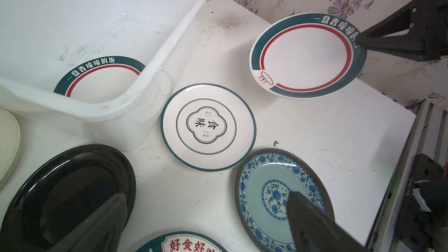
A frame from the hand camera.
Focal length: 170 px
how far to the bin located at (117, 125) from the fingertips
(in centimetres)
~15.7cm

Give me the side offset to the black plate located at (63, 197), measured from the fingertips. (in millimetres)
left 198mm

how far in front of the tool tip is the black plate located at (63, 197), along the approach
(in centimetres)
~9.5cm

